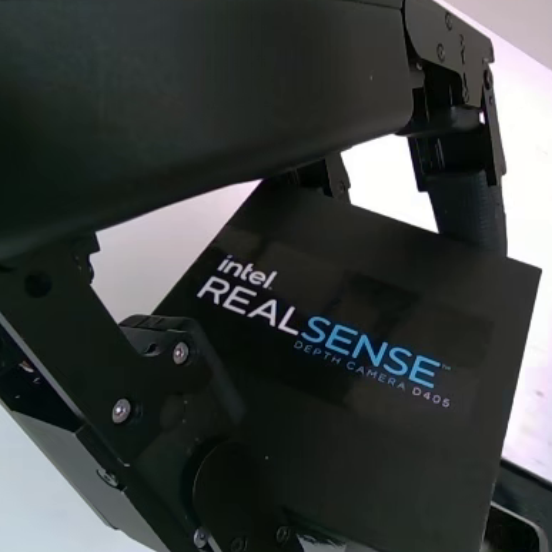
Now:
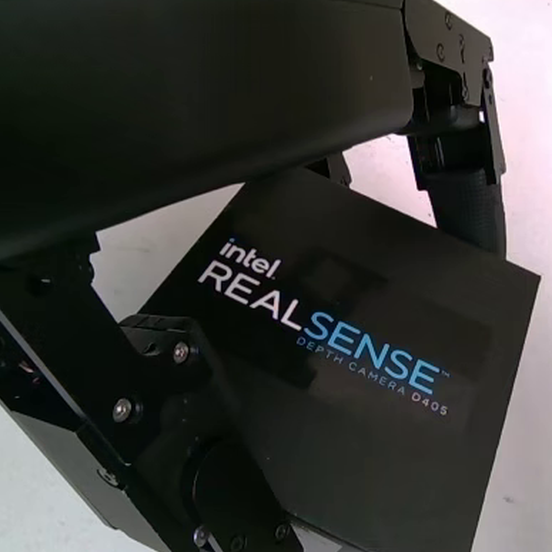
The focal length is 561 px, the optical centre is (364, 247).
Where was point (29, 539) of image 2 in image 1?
out of view
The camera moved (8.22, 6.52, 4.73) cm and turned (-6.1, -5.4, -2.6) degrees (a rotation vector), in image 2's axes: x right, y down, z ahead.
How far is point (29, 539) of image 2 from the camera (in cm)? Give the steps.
Match in image 1: out of view, so can't triangulate
Depth by eye ~ 15.2 cm
